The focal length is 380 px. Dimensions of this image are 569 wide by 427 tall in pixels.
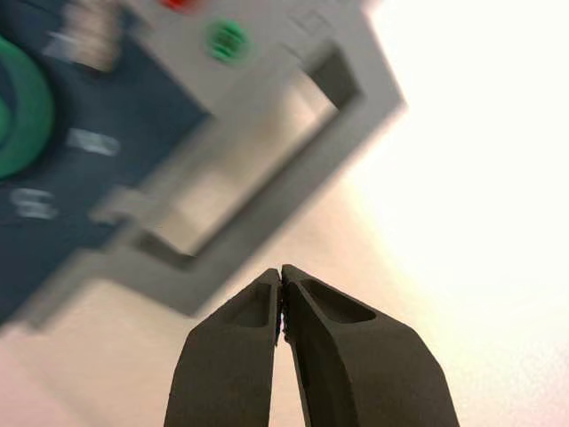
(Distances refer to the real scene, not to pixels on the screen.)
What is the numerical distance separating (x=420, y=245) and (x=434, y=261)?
15mm

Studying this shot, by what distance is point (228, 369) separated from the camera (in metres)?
0.071

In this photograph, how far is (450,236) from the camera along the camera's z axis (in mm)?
260

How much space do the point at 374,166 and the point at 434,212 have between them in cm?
5.3

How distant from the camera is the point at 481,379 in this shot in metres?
0.282

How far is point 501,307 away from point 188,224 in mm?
226

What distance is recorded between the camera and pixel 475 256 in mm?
267

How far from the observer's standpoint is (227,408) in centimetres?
6.9

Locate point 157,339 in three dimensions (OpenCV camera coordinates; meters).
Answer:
(-0.076, 0.076, 0.223)

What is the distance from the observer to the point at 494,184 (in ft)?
0.862

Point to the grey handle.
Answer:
(312, 190)

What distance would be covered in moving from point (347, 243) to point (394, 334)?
160mm

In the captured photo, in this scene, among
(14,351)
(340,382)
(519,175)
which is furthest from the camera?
(519,175)

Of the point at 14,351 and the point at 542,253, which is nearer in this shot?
the point at 14,351

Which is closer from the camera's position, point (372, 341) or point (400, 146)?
point (372, 341)

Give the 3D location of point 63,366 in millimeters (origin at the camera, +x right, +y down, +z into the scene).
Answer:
(-129, 90, 211)

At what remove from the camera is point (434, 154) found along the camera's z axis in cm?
24.9

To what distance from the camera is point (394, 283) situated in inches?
10.04
